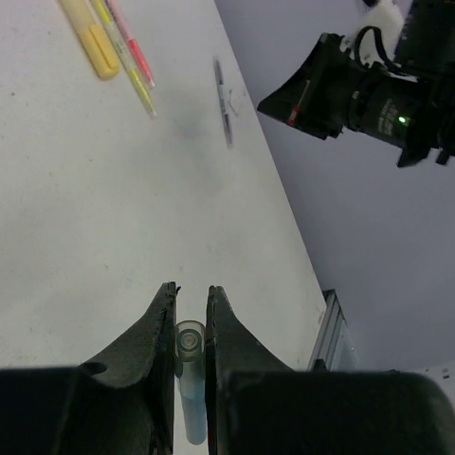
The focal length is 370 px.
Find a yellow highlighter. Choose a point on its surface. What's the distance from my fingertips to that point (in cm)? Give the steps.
Where the fingertips would meet: pixel (200, 291), depth: about 14.8 cm
Yellow highlighter: pixel (96, 43), depth: about 33.8 cm
Ahead = object depth - fingertip depth = 33.8 - 14.8 = 19.0 cm
Right of the fingertips: about -10.7 cm
Down from the fingertips: about -19.7 cm
Distance = sqrt(ahead^2 + right^2 + down^2) = sqrt(19.0^2 + (-10.7)^2 + (-19.7)^2) = 29.4 cm
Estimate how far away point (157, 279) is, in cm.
35.6
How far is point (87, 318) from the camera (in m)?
0.28
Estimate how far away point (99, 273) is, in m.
0.30
